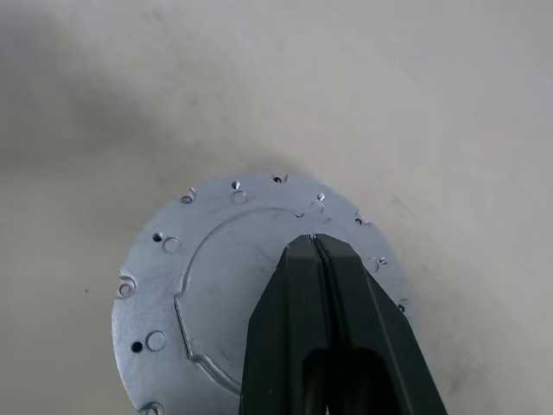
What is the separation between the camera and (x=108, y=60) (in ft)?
0.529

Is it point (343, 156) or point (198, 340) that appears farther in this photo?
point (343, 156)

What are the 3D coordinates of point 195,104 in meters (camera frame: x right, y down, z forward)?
(-0.037, -0.050, 0.162)

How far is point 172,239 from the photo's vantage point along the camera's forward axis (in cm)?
9.7

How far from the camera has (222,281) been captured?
9.2 cm

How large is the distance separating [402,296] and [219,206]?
60 millimetres

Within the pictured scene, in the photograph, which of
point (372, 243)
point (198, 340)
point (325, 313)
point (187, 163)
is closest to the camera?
point (325, 313)

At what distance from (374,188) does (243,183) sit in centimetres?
7.8

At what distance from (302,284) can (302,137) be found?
11.2 cm

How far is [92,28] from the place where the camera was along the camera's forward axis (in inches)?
6.56

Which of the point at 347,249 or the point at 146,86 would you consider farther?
the point at 146,86

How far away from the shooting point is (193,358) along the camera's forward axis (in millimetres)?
82

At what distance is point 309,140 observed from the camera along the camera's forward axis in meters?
0.167

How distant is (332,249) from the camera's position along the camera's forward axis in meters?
0.084

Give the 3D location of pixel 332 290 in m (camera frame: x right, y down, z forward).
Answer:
(0.012, 0.016, 0.068)

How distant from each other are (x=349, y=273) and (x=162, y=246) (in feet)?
0.174

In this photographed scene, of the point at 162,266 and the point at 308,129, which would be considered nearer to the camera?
the point at 162,266

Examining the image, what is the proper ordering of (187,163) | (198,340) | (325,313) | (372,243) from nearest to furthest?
1. (325,313)
2. (198,340)
3. (372,243)
4. (187,163)

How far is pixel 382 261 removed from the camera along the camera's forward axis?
0.108 meters

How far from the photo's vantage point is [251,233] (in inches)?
4.00

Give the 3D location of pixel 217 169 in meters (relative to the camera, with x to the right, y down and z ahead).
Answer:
(-0.024, -0.017, 0.150)

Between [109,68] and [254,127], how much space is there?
7.3 cm

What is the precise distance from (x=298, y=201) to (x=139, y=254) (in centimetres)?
5.0
